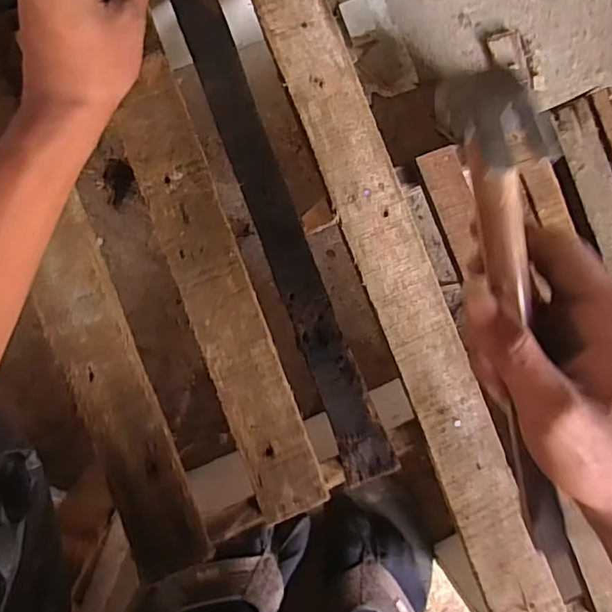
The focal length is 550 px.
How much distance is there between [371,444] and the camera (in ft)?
1.215

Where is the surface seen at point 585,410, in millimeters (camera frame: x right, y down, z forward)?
(115, 42, 227)

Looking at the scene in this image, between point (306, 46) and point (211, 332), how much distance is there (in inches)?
8.14

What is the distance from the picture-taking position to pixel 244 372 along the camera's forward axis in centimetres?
36.7

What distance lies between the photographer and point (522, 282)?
0.816 feet

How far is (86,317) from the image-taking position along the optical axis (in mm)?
350

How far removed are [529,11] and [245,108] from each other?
396 millimetres

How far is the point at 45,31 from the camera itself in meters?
0.296

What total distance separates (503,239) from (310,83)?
0.199 meters

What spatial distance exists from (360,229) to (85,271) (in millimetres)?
183

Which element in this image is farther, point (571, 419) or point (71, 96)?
point (71, 96)

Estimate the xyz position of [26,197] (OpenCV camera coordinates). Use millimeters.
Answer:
(-143, -56, 279)

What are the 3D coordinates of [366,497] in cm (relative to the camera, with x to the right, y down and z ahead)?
(5.8, 18.1, 54.5)

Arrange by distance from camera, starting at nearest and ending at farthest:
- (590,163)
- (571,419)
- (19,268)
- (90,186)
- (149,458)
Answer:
(571,419), (19,268), (149,458), (590,163), (90,186)

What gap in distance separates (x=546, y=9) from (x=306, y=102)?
1.207 ft

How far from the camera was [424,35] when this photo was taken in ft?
1.770

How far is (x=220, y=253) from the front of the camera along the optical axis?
0.361m

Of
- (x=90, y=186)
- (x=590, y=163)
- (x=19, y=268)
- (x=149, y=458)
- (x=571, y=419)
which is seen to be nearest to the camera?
(x=571, y=419)

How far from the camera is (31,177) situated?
28.1cm

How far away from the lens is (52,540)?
29.3 cm

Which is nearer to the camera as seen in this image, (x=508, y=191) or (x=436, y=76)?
(x=508, y=191)

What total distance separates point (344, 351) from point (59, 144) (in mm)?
212

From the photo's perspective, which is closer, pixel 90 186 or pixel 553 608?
pixel 553 608
